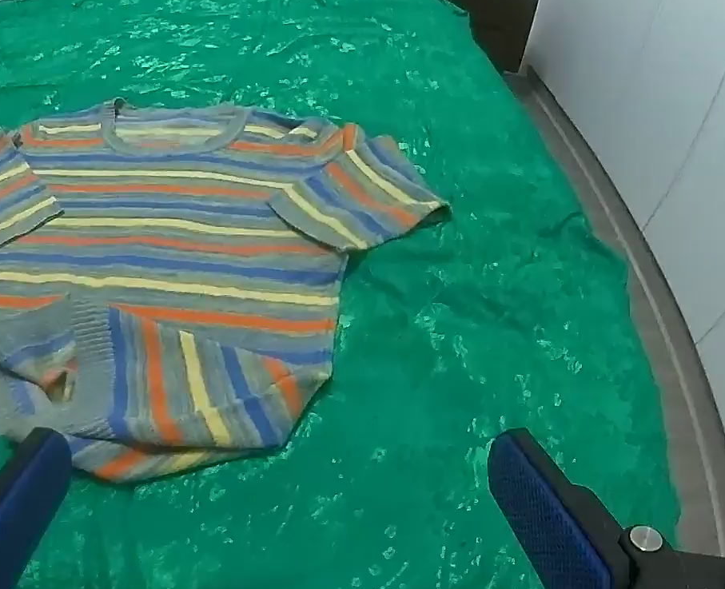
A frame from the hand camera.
### Find the depth of the point at (97, 247). Use metres. Digits only.
0.378

### Please determine how far apart the point at (380, 561) and the point at (25, 535) are. Use metres. Digits only.
0.231

### What's the depth of the point at (380, 561) in this frame, in metres? Digits only.
0.263

### Is it more than 0.2 meters from the camera to the point at (563, 532)?
no

### Give the depth of the point at (559, 422) relative to the camera. Use metres. Digits only.
0.332

### Looking at this photo, is the point at (309, 293) or the point at (665, 211) farther from where the picture was taken?
point at (665, 211)

